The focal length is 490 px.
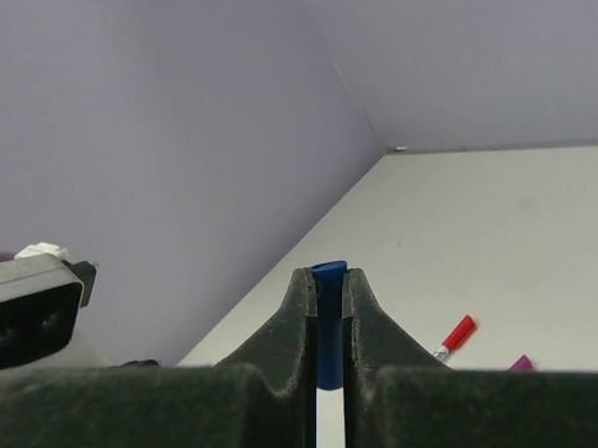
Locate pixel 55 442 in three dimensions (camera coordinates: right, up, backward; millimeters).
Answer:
(-16, -15, -33)

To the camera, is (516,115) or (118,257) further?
(118,257)

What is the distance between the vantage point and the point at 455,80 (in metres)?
0.72

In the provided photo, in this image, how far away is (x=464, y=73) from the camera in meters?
0.70

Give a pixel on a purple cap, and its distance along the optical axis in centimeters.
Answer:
[521,362], 39.7 centimeters

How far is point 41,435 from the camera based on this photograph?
3.4 cm

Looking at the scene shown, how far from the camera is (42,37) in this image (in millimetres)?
660

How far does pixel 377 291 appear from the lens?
1.997 feet

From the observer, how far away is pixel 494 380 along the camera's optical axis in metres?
0.03

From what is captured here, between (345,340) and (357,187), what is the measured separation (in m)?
0.80

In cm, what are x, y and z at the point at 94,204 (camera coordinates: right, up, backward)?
(-29.2, 2.7, -71.3)

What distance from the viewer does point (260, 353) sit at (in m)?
0.08

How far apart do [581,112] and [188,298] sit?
636 mm

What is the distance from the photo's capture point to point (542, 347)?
0.41 meters

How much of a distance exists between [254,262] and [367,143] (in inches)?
12.81

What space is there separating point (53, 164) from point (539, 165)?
65.7 centimetres

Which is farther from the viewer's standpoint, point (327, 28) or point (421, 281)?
point (327, 28)

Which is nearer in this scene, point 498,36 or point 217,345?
point 498,36

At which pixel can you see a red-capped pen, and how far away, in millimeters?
(457, 332), 464 millimeters
